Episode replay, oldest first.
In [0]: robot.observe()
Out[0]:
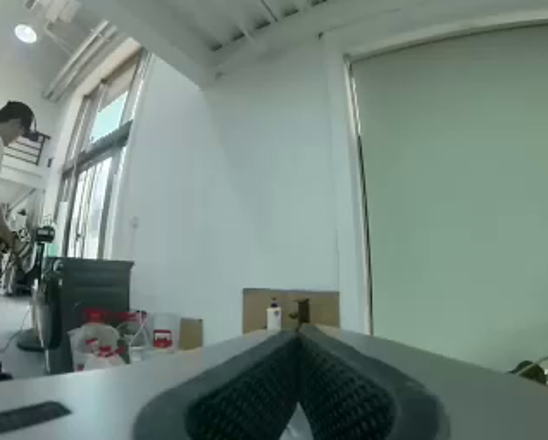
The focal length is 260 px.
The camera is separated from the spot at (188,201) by 204 cm.
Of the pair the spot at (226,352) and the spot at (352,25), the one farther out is the spot at (352,25).
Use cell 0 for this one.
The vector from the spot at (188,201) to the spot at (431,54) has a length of 212 cm.
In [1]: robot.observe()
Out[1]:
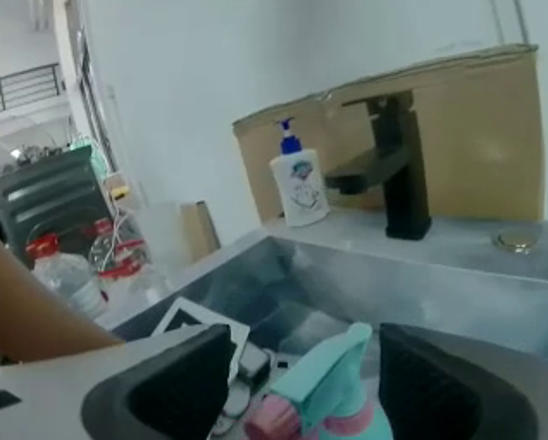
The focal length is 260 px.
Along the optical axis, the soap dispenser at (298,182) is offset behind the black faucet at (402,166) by 16 cm.
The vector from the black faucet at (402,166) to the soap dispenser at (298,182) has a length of 19 cm.
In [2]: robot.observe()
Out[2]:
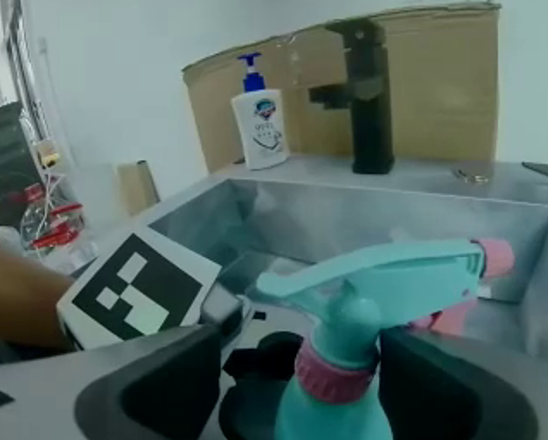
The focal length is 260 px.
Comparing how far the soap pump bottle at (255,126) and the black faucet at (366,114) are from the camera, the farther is the soap pump bottle.
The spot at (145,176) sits 92 cm from the camera.
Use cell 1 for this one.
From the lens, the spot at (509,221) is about 25 cm away.
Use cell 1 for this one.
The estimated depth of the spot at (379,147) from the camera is 25 cm.
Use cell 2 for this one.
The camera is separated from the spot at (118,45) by 68 cm.
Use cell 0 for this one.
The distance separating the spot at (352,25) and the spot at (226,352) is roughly 209 cm.
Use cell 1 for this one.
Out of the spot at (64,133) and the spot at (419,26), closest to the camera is the spot at (419,26).
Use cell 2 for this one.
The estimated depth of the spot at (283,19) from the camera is 38 cm.
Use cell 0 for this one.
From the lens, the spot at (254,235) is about 167 cm away.
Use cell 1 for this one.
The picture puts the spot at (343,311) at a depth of 37 cm.
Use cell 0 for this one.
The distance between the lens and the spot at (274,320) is 136 cm.
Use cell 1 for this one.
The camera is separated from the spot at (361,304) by 33 cm.
